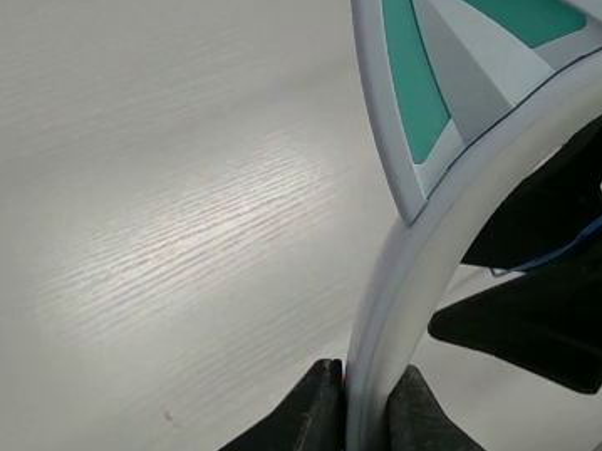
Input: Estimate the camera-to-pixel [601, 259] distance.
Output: 9.7 in
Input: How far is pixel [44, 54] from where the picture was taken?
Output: 18.3 in
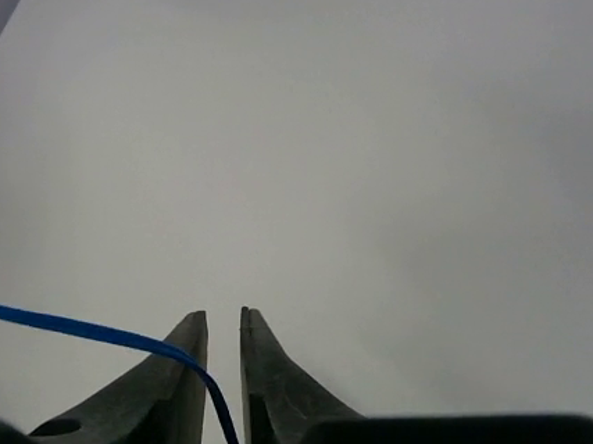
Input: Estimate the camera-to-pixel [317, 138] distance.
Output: 10.5 in
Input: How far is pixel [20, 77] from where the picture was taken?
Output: 18.2 in
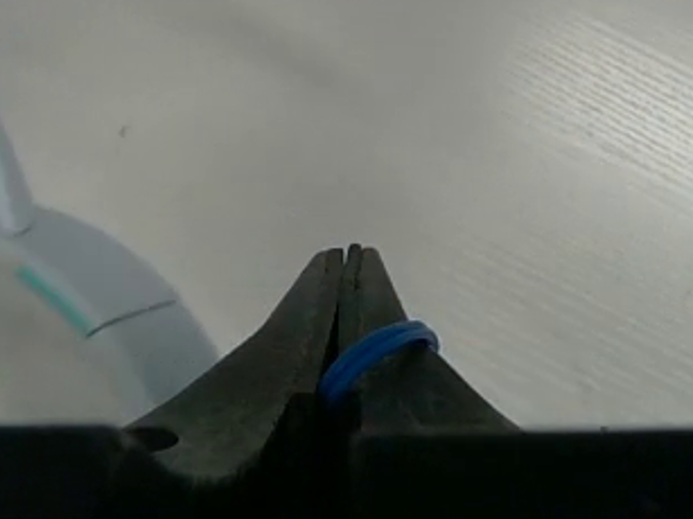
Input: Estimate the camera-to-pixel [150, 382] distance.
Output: 7.3 in
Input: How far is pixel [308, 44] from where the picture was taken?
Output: 14.9 in
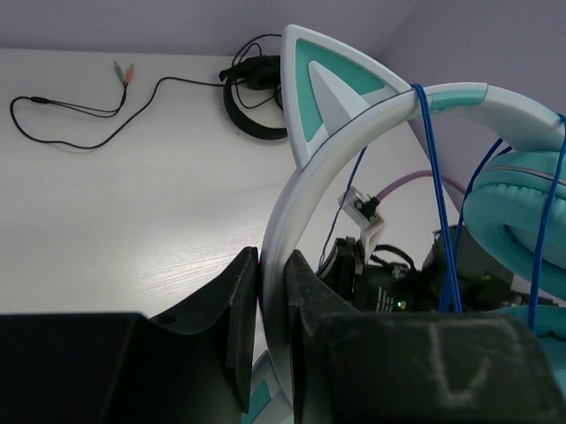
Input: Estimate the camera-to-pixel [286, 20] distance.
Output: 27.3 in
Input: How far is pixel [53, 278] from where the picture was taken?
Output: 16.8 in
